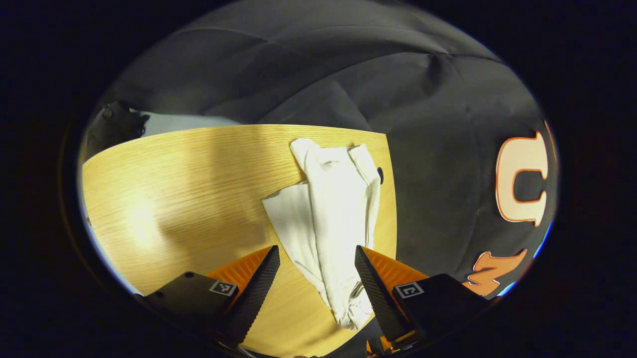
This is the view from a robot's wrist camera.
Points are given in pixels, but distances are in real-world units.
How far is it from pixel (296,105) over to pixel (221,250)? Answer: 20.3 inches or so.
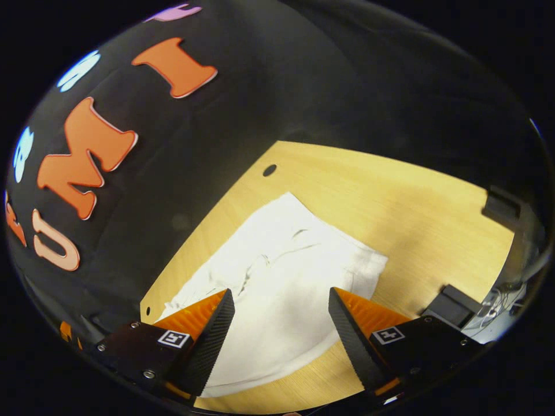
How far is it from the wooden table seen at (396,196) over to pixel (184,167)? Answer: 23.0 inches or so.
